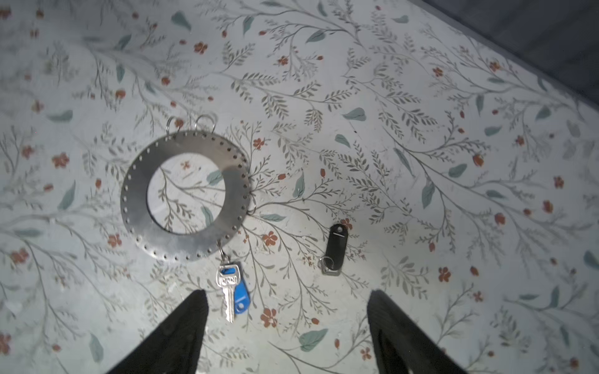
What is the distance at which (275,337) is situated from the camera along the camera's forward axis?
0.219 meters

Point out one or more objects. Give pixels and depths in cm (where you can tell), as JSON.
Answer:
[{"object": "black tag", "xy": [337, 248], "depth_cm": 23.8}, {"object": "plate", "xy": [136, 200], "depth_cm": 23.1}, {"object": "small wire ring", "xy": [223, 254]}, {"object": "silver key", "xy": [228, 292], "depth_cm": 22.0}]

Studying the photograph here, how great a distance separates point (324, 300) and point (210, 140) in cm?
21.5

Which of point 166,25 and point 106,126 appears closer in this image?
point 106,126

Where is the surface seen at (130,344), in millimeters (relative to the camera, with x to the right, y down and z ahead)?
(-155, 150, 206)

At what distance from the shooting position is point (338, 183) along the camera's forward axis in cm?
25.6

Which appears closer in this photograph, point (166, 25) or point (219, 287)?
point (219, 287)

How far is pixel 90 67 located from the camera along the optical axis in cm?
25.4

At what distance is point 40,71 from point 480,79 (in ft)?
1.887

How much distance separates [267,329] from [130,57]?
34.1 centimetres

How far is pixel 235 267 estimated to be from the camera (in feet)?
0.735

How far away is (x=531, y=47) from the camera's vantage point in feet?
1.050

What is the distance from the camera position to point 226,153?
250 millimetres

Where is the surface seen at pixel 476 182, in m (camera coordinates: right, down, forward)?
(0.246, 0.000, 0.273)

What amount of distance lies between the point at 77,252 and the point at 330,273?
10.48 inches

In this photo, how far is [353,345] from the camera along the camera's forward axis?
0.734 ft

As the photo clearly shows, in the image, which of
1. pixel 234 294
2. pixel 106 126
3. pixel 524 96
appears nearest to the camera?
pixel 234 294

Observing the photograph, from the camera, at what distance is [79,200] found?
0.740 ft
